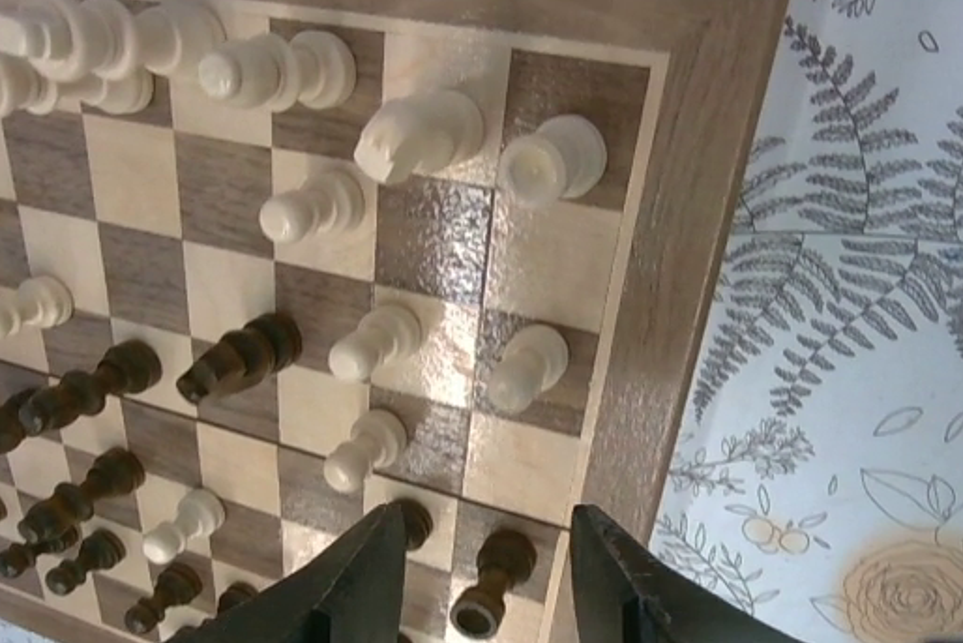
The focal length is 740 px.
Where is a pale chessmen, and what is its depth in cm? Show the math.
Pixel: (197, 514)
Endpoints: (150, 561), (216, 497)
Size in pixels = sqrt((216 - 150)^2 + (561 - 497)^2) = 92 px
Actual size: about 2.9 cm
Distance = focal length * actual size / size in pixels = 740 * 2.9 / 92 = 23.3 cm
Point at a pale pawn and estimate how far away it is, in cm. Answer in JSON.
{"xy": [40, 304], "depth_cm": 22.6}
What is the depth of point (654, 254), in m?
0.168
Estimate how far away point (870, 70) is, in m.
0.160
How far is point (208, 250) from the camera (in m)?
0.208
